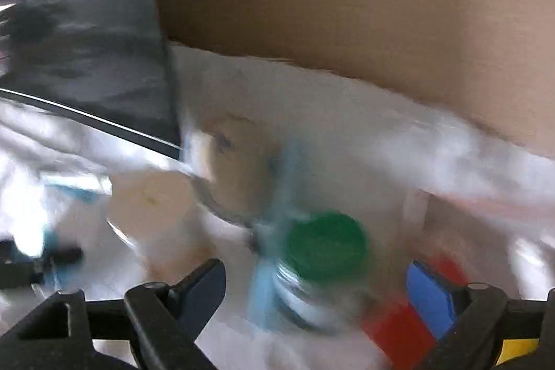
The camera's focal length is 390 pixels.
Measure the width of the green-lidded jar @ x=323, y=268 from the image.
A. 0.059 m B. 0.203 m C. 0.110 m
A
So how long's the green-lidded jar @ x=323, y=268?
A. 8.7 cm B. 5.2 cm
A
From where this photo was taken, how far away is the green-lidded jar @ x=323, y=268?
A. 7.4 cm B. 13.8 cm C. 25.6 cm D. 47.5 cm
C
